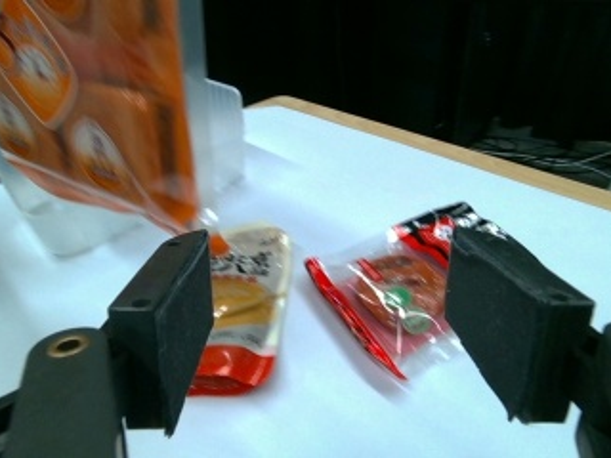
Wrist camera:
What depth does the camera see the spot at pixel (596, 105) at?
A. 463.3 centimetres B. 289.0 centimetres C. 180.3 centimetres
C
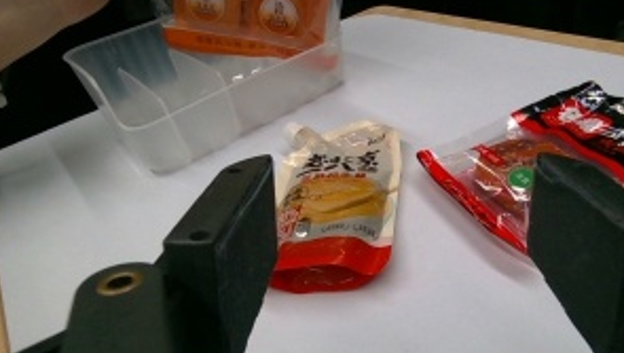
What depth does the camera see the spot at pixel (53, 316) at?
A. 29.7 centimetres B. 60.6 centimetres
A
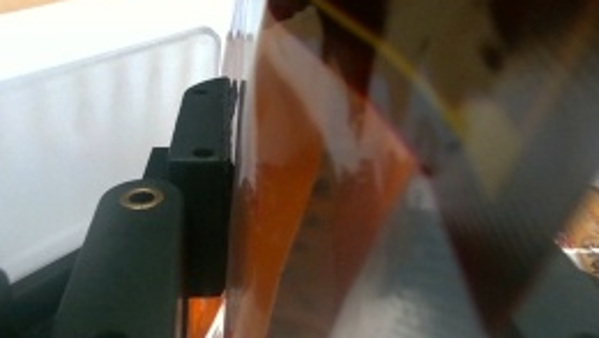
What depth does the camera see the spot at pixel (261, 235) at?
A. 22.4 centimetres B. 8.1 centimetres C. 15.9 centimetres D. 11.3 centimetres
B
